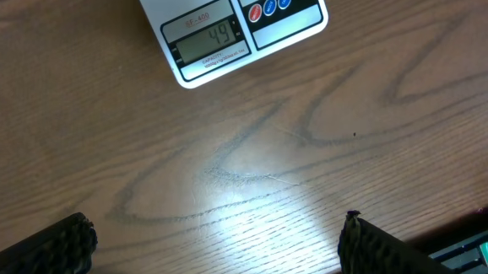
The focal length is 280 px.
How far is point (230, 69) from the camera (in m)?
0.257
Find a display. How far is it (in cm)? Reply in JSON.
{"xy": [214, 38], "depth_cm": 24.9}
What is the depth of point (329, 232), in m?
0.293
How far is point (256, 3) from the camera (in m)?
0.243
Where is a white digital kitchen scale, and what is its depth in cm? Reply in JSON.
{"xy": [222, 24], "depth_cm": 24.6}
